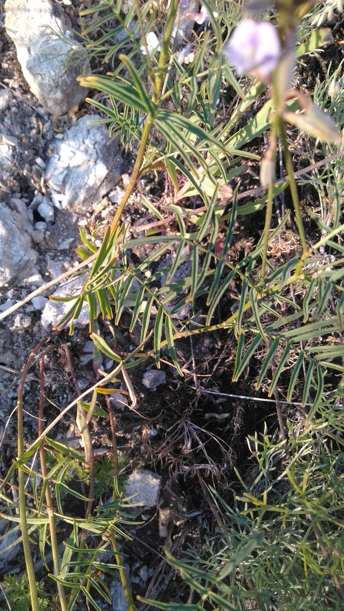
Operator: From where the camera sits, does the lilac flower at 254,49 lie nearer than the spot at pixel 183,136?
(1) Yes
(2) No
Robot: (1)
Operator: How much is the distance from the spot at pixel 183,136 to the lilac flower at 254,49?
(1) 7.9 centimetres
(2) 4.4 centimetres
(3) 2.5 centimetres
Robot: (2)
